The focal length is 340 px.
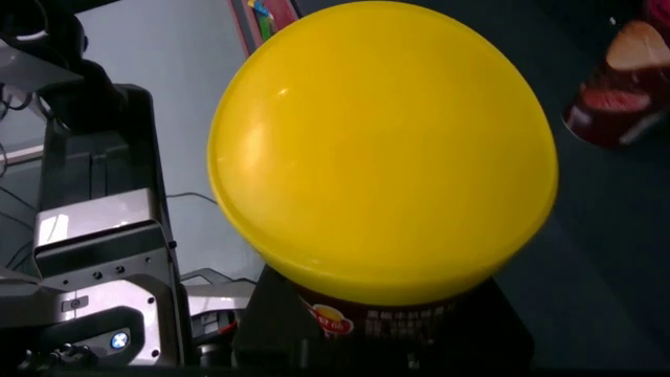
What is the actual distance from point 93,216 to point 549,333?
1.660ft

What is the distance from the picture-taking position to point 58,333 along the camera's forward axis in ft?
1.213

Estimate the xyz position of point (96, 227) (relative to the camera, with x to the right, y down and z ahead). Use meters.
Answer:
(-0.297, 0.049, 0.430)

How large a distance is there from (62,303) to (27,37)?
29.7 cm

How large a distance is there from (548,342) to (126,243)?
466 mm

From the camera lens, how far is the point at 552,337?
24.7 centimetres

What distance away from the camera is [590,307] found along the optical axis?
254 millimetres

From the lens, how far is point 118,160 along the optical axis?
0.487 m

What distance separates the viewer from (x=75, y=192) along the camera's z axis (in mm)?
456

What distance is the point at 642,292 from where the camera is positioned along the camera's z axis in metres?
0.255

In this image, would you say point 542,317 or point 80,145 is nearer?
point 542,317

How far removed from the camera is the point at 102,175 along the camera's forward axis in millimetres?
473

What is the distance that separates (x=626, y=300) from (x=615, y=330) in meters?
0.026

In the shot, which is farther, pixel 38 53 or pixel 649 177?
pixel 38 53

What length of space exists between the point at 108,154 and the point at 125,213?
106mm

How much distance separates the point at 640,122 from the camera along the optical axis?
0.273m

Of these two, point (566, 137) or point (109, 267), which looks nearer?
point (566, 137)

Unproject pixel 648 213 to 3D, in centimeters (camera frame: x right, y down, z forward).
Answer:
(25.4, 1.9, 27.5)

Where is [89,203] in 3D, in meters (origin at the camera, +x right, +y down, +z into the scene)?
(-0.318, 0.019, 0.447)

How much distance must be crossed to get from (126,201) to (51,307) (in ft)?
0.464

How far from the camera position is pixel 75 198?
1.482 feet
